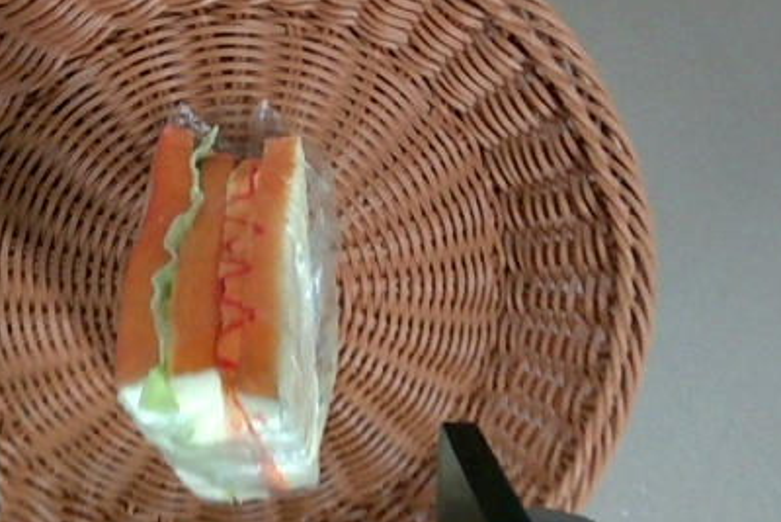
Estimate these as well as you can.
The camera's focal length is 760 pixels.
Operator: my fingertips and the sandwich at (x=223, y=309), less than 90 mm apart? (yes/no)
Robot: yes
